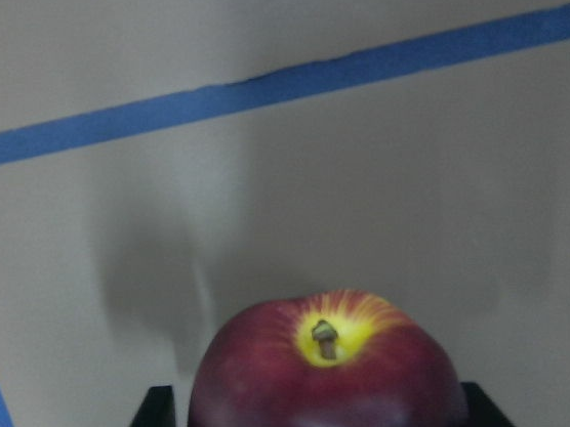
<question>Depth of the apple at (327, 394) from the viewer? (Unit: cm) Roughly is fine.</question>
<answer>Maybe 12 cm.</answer>
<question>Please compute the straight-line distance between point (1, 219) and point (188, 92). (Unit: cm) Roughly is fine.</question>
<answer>~8 cm</answer>
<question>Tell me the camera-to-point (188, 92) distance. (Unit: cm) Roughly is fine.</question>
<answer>The depth is 15 cm.</answer>
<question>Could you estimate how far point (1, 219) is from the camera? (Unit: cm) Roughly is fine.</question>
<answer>Its depth is about 16 cm.</answer>
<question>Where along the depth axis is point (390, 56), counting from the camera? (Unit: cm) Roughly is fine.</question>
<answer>That's 15 cm.</answer>
